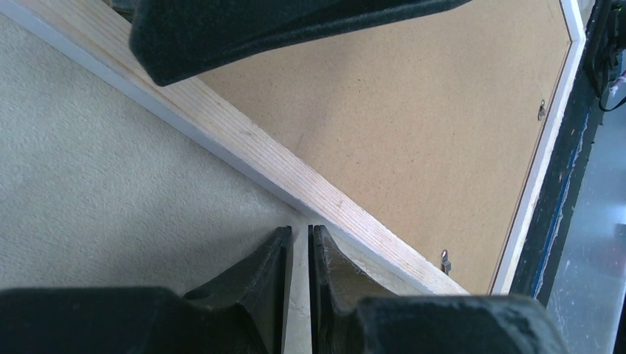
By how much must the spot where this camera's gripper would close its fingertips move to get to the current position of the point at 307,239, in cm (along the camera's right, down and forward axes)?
(0.3, 0.5, 1.1)

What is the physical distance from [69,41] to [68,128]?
0.087ft

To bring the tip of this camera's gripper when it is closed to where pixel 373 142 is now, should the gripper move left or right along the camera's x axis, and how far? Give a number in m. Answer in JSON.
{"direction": "right", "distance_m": 0.038}

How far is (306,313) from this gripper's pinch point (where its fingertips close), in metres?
0.05

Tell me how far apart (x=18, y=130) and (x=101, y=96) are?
0.078 ft

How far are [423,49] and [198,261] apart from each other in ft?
0.57

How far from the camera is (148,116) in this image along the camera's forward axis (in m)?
0.11

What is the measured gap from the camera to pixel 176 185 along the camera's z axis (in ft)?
0.40

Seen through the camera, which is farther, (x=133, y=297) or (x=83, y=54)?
(x=83, y=54)

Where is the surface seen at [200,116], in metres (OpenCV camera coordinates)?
(-0.041, -0.022, 0.111)

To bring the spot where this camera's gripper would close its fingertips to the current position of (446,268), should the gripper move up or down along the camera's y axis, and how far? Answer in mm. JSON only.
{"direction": "down", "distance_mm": 39}

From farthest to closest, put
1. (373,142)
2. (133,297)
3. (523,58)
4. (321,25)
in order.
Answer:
(523,58)
(373,142)
(321,25)
(133,297)

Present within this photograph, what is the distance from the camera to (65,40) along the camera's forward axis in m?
0.09

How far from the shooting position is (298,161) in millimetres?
139

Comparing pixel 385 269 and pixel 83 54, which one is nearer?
pixel 83 54

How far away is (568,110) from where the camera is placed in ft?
1.24

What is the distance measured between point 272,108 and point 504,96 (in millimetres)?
221

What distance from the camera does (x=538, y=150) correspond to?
315mm

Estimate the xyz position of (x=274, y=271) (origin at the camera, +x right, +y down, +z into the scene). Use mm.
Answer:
(-13, 28, 96)

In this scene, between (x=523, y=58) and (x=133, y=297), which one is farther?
(x=523, y=58)

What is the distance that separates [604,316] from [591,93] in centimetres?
41.4

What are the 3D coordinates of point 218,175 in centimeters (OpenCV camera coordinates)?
(-4.1, -0.2, 13.0)

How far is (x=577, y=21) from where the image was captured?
1.103 ft

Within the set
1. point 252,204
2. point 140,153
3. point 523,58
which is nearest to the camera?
point 140,153

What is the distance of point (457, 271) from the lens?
0.24 metres

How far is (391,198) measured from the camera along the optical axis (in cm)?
18.7

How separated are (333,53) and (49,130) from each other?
0.12 meters
